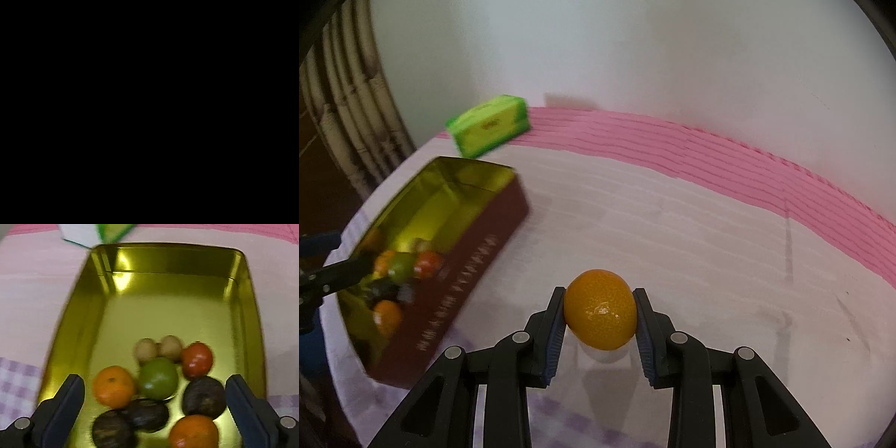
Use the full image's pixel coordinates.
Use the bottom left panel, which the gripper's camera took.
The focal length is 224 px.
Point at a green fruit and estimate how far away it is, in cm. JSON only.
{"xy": [158, 378], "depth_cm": 17.7}
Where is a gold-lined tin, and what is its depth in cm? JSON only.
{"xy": [247, 304], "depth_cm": 21.5}
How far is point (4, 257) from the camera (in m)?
0.337
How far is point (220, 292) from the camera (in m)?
0.255
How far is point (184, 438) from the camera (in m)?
0.143
